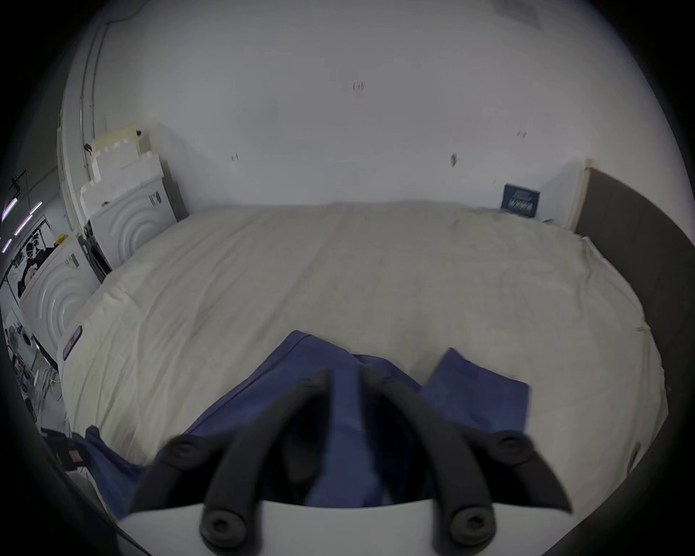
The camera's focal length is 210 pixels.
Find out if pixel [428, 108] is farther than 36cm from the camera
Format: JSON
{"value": true}

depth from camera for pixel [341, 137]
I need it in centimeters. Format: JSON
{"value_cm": 66.9}

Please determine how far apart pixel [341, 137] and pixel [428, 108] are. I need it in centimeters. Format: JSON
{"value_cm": 34.3}

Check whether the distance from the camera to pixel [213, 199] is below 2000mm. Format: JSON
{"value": true}

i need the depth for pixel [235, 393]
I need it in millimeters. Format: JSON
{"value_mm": 216}

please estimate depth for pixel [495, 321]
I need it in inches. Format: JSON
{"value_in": 10.5}

